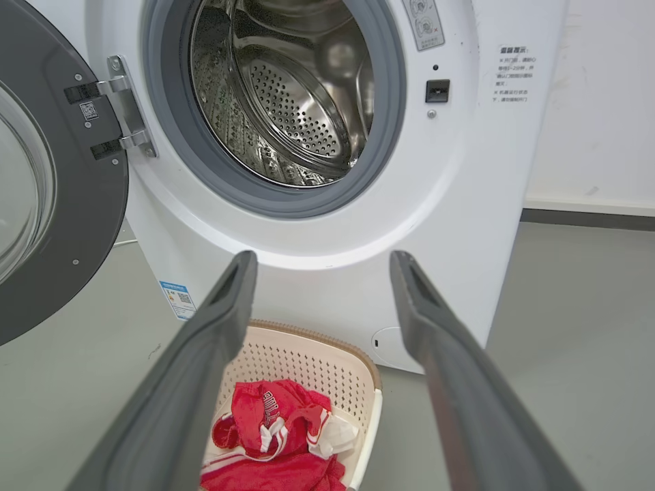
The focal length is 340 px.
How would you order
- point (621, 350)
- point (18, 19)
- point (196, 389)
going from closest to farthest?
point (196, 389), point (18, 19), point (621, 350)

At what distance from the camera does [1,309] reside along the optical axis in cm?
40.8

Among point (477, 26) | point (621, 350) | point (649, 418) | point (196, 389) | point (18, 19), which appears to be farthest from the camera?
point (621, 350)

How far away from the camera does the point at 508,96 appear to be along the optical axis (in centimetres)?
31.3

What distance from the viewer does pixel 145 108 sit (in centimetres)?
47.2

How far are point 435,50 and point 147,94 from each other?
1.250 ft

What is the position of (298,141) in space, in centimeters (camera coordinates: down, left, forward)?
(-25.8, 7.4, 83.8)

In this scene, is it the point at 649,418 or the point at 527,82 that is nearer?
the point at 527,82

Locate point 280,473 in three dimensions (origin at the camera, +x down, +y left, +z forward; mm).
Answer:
(297, 62, 436)

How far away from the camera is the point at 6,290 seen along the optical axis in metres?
0.404

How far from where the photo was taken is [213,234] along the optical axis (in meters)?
0.560

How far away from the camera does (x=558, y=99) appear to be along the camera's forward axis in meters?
0.787

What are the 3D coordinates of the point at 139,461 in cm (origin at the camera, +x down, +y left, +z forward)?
(3.7, 3.2, 5.6)

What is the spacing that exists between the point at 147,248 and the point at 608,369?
0.858m

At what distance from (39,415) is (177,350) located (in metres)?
0.811

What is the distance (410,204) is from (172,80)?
36.4 centimetres

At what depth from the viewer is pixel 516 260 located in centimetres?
84.1

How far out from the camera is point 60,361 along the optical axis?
72.7 centimetres

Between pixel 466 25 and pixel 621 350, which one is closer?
pixel 466 25

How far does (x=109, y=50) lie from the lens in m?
0.434

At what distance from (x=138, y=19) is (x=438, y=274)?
496 millimetres

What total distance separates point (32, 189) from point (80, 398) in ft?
1.517

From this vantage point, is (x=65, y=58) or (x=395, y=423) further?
(x=395, y=423)
